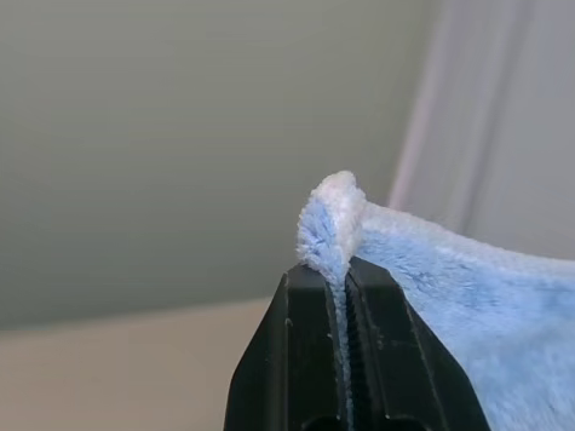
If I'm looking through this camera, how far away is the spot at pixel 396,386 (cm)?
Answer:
6.2 cm
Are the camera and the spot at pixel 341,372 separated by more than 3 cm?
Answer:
yep
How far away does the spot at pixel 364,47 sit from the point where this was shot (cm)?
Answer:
81.9 cm
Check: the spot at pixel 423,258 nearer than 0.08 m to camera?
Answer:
nope
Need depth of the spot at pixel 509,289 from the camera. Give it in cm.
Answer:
11.3 cm
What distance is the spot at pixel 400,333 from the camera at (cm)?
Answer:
7.1 cm
